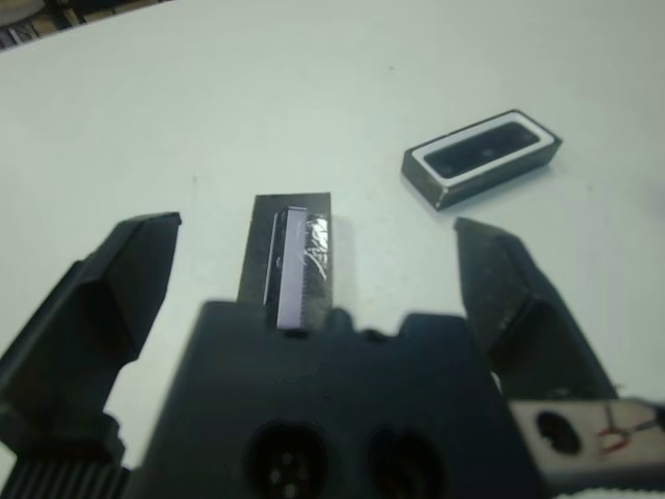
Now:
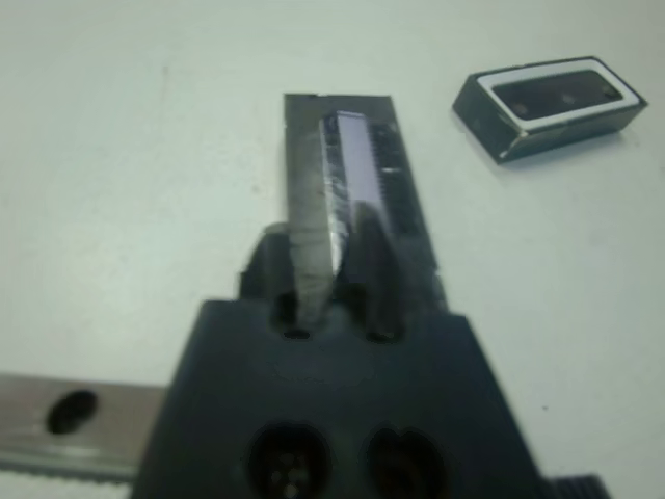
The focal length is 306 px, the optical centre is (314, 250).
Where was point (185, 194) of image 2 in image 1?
[213, 267]
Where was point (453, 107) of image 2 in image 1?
[402, 172]
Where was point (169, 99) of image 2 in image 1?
[199, 201]
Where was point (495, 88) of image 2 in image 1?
[425, 157]
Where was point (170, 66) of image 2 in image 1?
[198, 176]
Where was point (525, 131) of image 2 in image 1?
[446, 188]
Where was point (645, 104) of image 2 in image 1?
[561, 141]
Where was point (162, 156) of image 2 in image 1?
[196, 242]
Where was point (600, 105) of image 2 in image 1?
[516, 152]
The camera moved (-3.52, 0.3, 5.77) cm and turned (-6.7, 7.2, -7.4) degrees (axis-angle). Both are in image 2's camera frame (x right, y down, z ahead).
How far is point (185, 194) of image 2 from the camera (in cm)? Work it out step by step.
Same point in image 1: (213, 267)
Lens distortion: small
Without the rotation = (213, 267) rotated by (6.7, -7.2, 7.4) degrees = (169, 215)
Parallax in y = 215 - 194 = 21 px
Pixels from centre = 215 - 250 = -35 px
Depth = (focal length · move down - pixels from centre · move ahead) / parallax = (306 · 0.3 - (-35) · 5.77) / 21 = (91.8 - (-201.95)) / 21 = 293.75 / 21 = 14.0 cm
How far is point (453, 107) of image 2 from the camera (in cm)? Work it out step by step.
Same point in image 1: (402, 172)
Lens distortion: small
Without the rotation = (402, 172) rotated by (6.7, -7.2, 7.4) degrees = (376, 145)
Parallax in x = 376 - 453 = -77 px
Pixels from centre = 376 - 314 = 62 px
Depth = (focal length · move right - pixels from centre · move ahead) / parallax = (306 · (-3.52) - 62 · 5.77) / (-77) = (-1077.12 - 357.74) / (-77) = -1434.86 / (-77) = 18.6 cm
